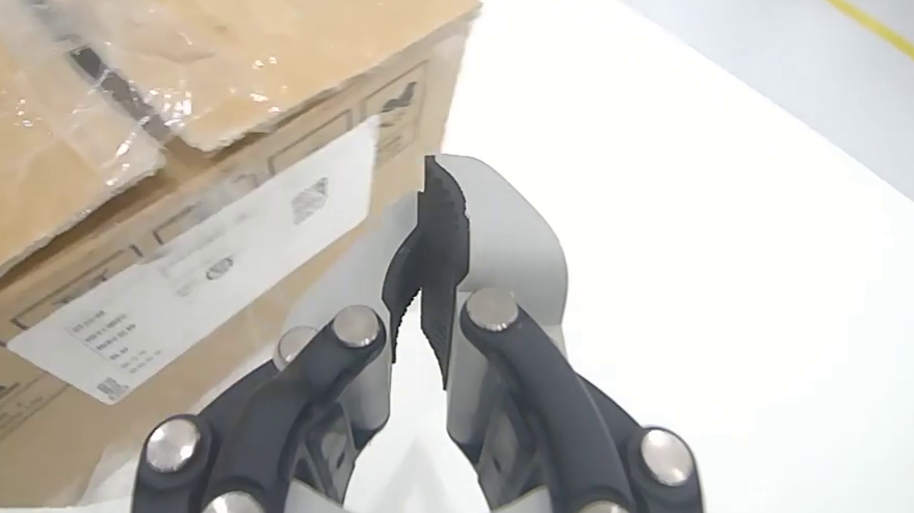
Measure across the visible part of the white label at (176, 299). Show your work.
Real size: about 12.7 cm
Endpoints: (56, 375), (371, 178)
Apparent size = sqrt((371 - 56)^2 + (375 - 178)^2) = 372 px
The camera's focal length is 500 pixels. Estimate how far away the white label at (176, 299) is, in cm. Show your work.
Distance = focal length * real size / apparent size = 500 * 12.7 / 372 = 17.1 cm
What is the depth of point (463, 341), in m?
0.088
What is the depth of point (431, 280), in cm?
11.8
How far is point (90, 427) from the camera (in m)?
0.185
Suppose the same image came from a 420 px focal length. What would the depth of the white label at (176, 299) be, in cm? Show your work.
Distance = focal length * real size / apparent size = 420 * 12.7 / 372 = 14.3 cm
